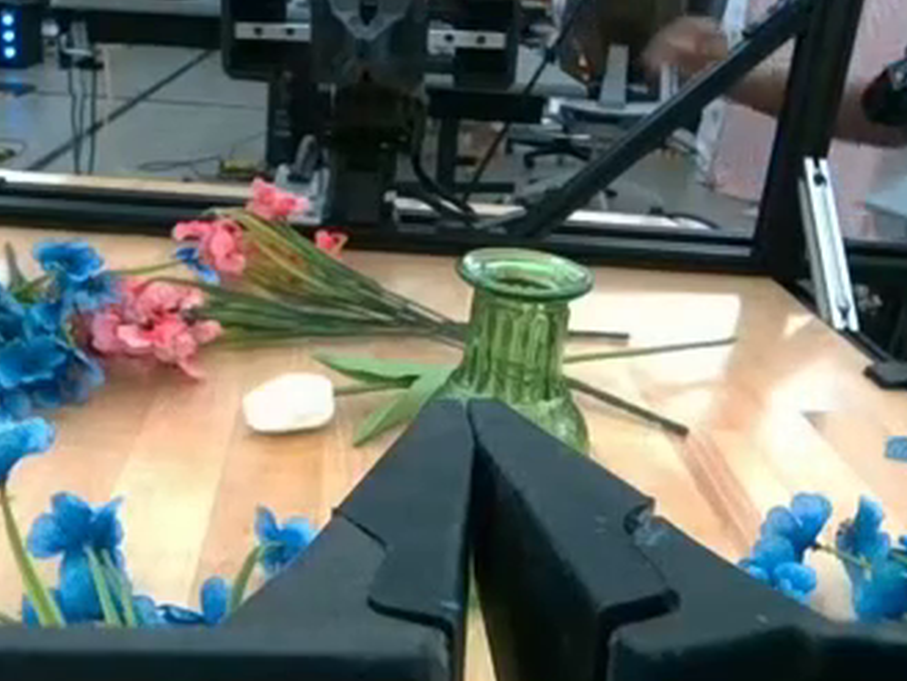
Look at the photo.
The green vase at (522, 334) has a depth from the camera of 319 mm.
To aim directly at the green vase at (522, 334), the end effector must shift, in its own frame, down.
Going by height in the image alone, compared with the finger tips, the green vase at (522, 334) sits higher.
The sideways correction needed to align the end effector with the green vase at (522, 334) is 39 mm right.
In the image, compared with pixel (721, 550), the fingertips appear higher.
